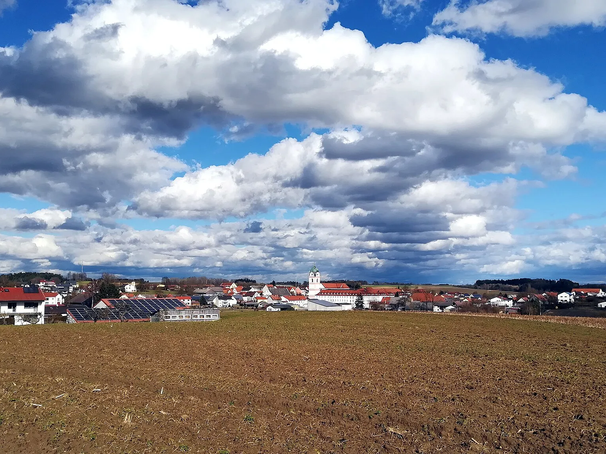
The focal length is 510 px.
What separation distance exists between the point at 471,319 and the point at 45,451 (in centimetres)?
7083

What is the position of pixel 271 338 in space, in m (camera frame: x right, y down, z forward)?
(-3.02, 10.62, 48.35)

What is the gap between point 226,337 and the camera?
48991mm

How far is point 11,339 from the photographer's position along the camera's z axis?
44.6 meters

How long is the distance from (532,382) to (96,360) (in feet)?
86.5

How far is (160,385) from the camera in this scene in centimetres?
2478

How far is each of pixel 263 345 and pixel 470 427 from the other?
25.7m

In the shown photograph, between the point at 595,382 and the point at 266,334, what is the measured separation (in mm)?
31695

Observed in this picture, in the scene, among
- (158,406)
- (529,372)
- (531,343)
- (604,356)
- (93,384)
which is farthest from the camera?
(531,343)

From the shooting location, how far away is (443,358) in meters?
35.3

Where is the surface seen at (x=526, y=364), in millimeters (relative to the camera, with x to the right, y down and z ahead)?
(14458, 8912, 33195)

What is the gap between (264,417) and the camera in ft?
63.7

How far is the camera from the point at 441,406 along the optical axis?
21.0 metres

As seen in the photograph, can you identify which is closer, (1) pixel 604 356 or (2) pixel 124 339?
(1) pixel 604 356

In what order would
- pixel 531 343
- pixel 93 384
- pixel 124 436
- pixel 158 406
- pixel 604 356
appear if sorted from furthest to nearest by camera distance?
pixel 531 343
pixel 604 356
pixel 93 384
pixel 158 406
pixel 124 436

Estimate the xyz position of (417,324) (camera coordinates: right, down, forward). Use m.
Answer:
(14.66, 12.65, 65.76)

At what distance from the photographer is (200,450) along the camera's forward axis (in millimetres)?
15985

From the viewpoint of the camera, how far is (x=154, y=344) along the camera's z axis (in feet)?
141

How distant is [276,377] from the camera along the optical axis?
2711 centimetres

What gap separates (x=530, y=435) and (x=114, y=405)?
1584 cm

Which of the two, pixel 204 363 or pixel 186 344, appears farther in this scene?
pixel 186 344

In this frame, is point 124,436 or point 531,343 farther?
point 531,343

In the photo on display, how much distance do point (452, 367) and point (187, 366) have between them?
1601cm
